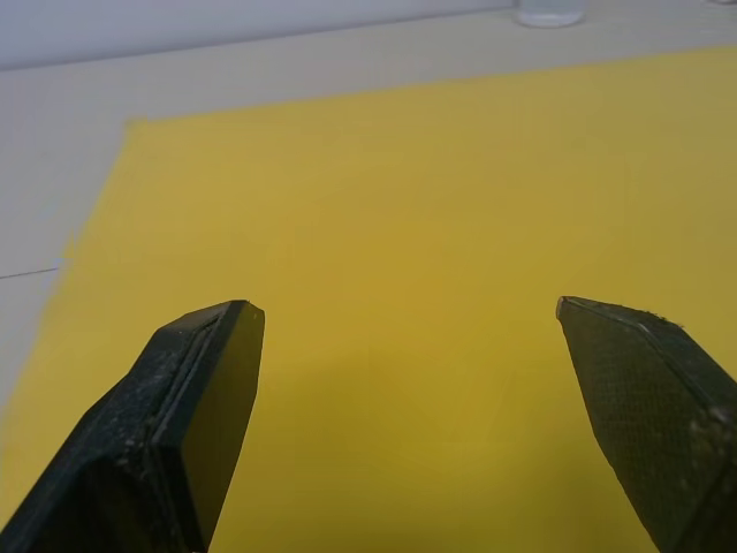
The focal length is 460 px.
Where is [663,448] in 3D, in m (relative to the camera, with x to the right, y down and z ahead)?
(0.043, 0.024, 0.065)

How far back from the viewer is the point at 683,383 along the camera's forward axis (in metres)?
0.062

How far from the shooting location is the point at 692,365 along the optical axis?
0.211 feet

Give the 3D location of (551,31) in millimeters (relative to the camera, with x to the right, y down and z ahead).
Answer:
(175, -237, 426)

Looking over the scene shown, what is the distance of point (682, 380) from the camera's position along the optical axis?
62mm

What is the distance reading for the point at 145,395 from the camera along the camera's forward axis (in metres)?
0.061

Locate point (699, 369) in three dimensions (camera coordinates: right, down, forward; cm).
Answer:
(4.8, 1.3, 6.4)

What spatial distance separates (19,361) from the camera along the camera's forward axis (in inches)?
6.45

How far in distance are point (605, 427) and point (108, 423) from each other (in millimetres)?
79

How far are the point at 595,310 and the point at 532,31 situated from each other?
43.8 centimetres

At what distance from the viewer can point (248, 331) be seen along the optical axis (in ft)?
0.286

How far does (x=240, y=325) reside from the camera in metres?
0.081

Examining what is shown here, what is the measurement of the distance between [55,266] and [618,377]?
0.227m

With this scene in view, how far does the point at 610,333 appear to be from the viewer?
0.260 ft

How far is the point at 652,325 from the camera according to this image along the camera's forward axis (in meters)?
0.074

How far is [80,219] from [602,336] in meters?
0.250

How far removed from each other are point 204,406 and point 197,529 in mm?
17
